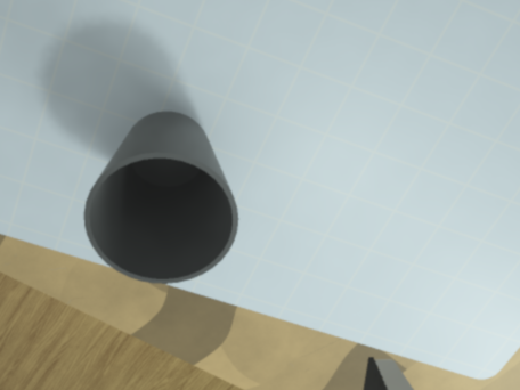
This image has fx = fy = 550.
In the photo, the surface at (484, 204) is found to the right of the gripper.
The cup is at a depth of thirty-six centimetres.
The estimated depth of the surface at (484, 204) from the camera is thirty-eight centimetres.
